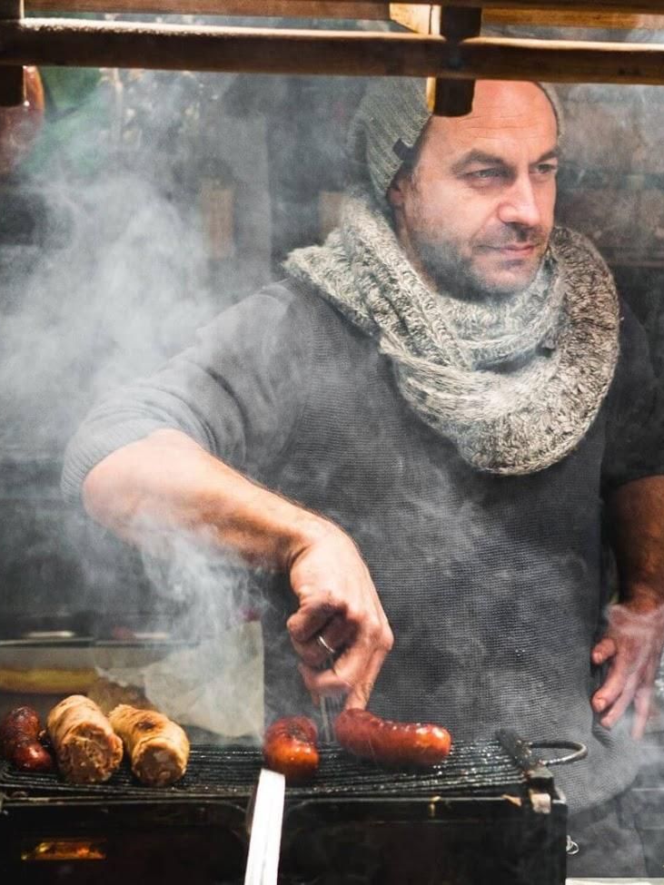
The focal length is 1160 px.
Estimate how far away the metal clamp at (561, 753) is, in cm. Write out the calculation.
Endpoints: (530, 752), (588, 749)
Physical span ≈ 15.8 cm
Span in pixels = √((588 − 530)² + (752 − 749)²) = 58 px
Distance = focal length × physical span / span in pixels = 1160 × 15.8 / 58 = 316.0 cm
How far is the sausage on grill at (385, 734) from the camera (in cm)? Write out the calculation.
Endpoints: (332, 727), (451, 752)
Physical span ≈ 31.6 cm
Span in pixels = √((451 − 332)² + (752 − 727)²) = 122 px
Distance = focal length × physical span / span in pixels = 1160 × 31.6 / 122 = 300.5 cm
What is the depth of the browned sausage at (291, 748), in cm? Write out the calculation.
Endpoints: (292, 715), (292, 780)
Physical span ≈ 16.4 cm
Span in pixels = 780 − 715 = 65 px
Distance = focal length × physical span / span in pixels = 1160 × 16.4 / 65 = 292.7 cm
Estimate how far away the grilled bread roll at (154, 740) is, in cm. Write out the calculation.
Endpoints: (149, 708), (149, 786)
Physical span ≈ 19.7 cm
Span in pixels = 786 − 708 = 78 px
Distance = focal length × physical span / span in pixels = 1160 × 19.7 / 78 = 293.0 cm
